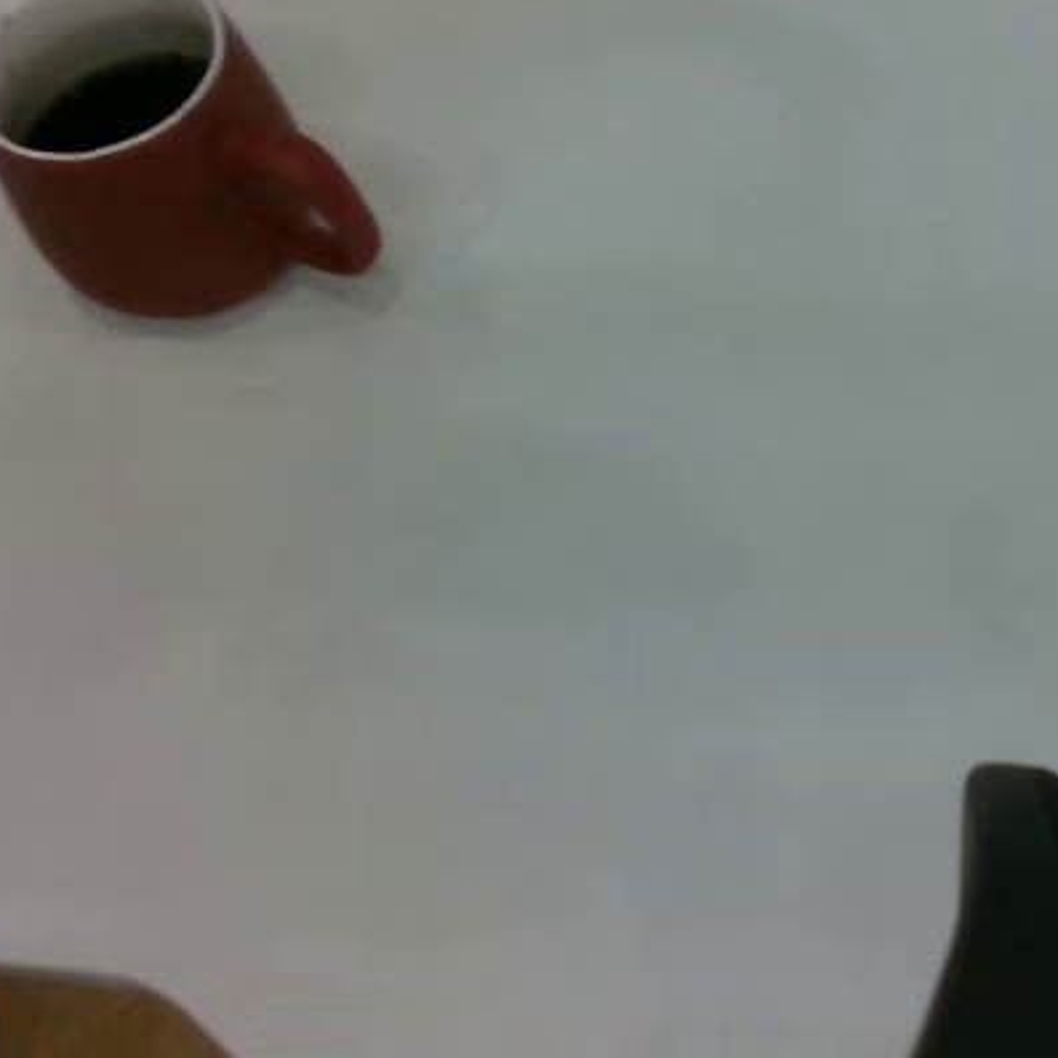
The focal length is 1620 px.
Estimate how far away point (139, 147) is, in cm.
49.8
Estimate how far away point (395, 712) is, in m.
0.502
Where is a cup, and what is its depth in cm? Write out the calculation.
Pixel: (153, 153)
Edge pixels: (41, 250), (268, 81)
Size in pixels = √((268 − 41)² + (250 − 81)²) = 283 px
Real size ≈ 9.6 cm
Distance = focal length × real size / size in pixels = 1620 × 9.6 / 283 = 55.0 cm
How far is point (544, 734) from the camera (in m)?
0.498
